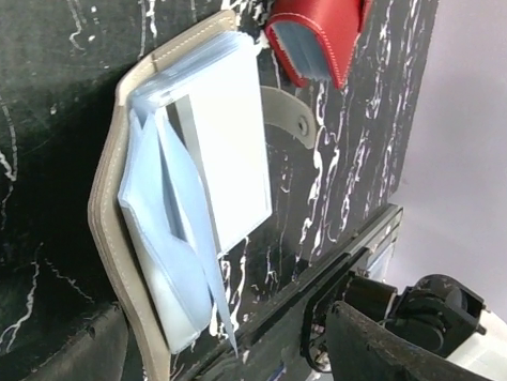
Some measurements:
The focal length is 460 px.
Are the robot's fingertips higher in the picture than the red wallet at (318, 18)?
No.

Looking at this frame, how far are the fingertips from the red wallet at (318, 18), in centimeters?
About 17.3 cm straight-line.

